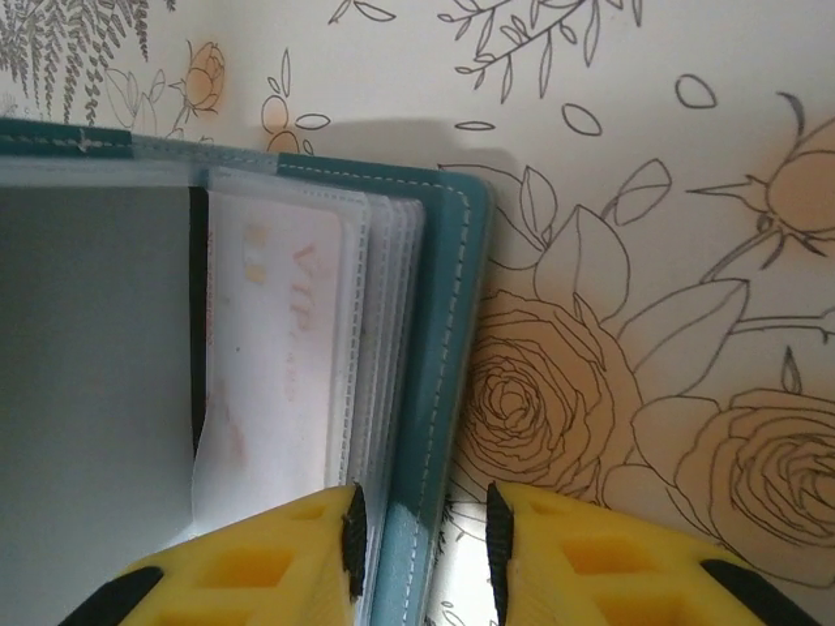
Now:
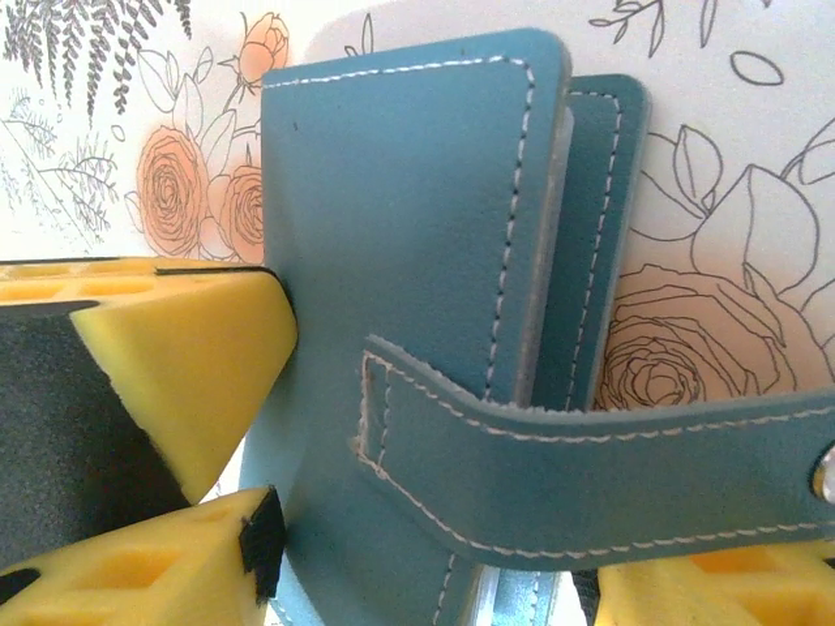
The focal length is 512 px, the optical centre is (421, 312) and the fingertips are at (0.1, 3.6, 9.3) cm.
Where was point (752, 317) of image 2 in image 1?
[580, 342]
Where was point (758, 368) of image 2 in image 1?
[585, 389]
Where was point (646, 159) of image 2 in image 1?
[499, 195]
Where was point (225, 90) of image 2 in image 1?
[174, 110]
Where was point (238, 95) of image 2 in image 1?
[184, 116]
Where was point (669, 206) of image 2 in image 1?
[517, 238]
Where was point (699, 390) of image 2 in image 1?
[541, 406]
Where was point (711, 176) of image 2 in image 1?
[549, 213]
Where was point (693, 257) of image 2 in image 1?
[535, 286]
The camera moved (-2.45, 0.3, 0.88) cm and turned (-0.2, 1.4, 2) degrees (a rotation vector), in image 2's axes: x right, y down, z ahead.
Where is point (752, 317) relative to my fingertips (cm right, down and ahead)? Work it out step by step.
Same point in image 1: (580, 342)
Lens distortion: small
With the camera's turn undone = (580, 342) rotated by (0.2, -1.4, -2) degrees = (567, 335)
Parallax in x = 567 − 752 = -185 px
Pixels from centre = 567 − 421 = 146 px
Depth = (focal length × move right − pixels from centre × move ahead) ÷ parallax = (512 × (-2.45) − 146 × 0.88) ÷ (-185) = (-1254.4 − 128.48) ÷ (-185) = -1382.88 ÷ (-185) = 7.5 cm
Right of the camera = (x − centre x) × depth ÷ focal length = (752 − 421) × 7.5 ÷ 512 = 4.8 cm
Down from the camera = (y − centre y) × depth ÷ focal length = (317 − 312) × 7.5 ÷ 512 = 0.1 cm
From the fingertips = (right, down, depth) − fingertips = (4.8, 0.1, 7.5) − (0.1, 3.6, 9.3) = (4.7, -3.5, -1.8) cm
Between the fingers? no
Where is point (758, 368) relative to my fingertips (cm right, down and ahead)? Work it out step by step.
Same point in image 1: (585, 389)
Lens distortion: small
With the camera's turn undone = (585, 389) rotated by (0.2, -1.4, -2) degrees = (574, 381)
Parallax in x = 574 − 758 = -184 px
Pixels from centre = 574 − 421 = 153 px
Depth = (focal length × move right − pixels from centre × move ahead) ÷ parallax = (512 × (-2.45) − 153 × 0.88) ÷ (-184) = (-1254.4 − 134.64) ÷ (-184) = -1389.04 ÷ (-184) = 7.5 cm
Right of the camera = (x − centre x) × depth ÷ focal length = (758 − 421) × 7.5 ÷ 512 = 4.9 cm
Down from the camera = (y − centre y) × depth ÷ focal length = (368 − 312) × 7.5 ÷ 512 = 0.8 cm
From the fingertips = (right, down, depth) − fingertips = (4.9, 0.8, 7.5) − (0.1, 3.6, 9.3) = (4.8, -2.8, -1.8) cm
Between the fingers? no
